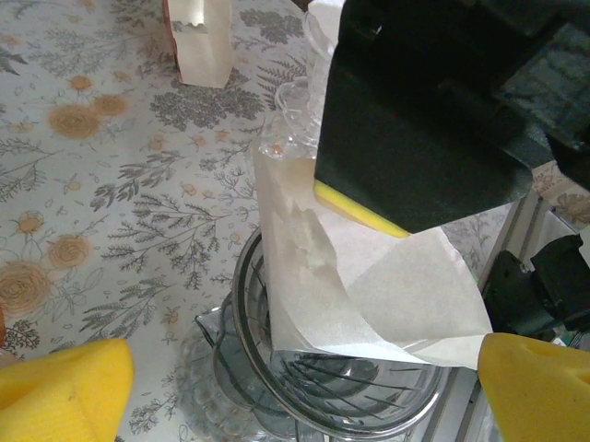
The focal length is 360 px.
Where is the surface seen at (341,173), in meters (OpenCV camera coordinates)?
(0.012, -0.013, 0.099)

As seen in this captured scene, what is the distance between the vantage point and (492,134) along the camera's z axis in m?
0.081

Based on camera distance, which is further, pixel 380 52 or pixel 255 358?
pixel 255 358

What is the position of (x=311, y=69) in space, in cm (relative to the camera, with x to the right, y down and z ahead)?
(1.0, -11.9, 28.0)

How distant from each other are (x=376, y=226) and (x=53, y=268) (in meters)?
0.271

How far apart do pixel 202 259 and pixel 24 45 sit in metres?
0.301

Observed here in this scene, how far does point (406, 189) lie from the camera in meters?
0.096

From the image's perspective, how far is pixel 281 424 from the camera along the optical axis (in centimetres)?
18.9

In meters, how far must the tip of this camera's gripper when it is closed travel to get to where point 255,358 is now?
0.045

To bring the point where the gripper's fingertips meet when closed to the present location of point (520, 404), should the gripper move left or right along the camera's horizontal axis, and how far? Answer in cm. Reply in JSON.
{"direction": "right", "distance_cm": 4.6}

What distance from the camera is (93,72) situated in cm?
39.1

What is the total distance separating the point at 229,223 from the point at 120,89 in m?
0.198

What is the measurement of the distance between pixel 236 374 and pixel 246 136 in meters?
0.302

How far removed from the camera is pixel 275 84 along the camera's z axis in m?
0.509

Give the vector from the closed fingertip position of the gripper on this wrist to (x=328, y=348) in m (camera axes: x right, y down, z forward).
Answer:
(0.010, 0.013, 0.039)

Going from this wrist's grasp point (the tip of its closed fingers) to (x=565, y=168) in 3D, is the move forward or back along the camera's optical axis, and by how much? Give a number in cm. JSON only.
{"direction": "back", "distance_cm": 3.3}

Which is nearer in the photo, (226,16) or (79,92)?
(79,92)

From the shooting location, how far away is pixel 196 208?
0.353m

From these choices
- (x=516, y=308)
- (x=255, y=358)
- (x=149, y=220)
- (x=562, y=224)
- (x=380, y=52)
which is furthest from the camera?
(x=562, y=224)

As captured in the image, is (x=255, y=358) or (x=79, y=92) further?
(x=79, y=92)

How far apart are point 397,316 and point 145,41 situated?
0.469m

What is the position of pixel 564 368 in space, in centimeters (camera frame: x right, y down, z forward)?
(5.2, 2.9, 7.0)

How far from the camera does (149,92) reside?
16.06 inches

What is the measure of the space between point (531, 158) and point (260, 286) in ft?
0.360

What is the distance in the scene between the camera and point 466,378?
372 millimetres

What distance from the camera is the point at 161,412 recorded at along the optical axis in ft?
0.832

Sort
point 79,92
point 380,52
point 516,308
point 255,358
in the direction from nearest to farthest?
point 380,52 → point 255,358 → point 79,92 → point 516,308
